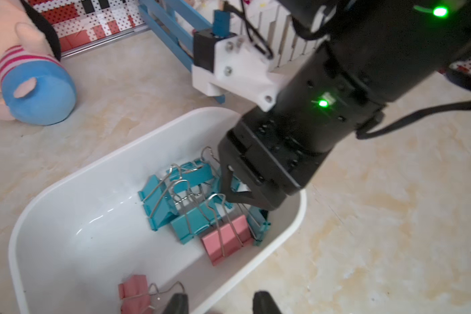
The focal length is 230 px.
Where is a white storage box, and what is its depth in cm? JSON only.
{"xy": [83, 237], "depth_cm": 24.7}
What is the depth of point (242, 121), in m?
0.162
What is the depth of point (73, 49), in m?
0.440
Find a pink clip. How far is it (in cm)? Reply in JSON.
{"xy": [135, 308], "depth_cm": 20.8}
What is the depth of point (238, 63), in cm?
19.0
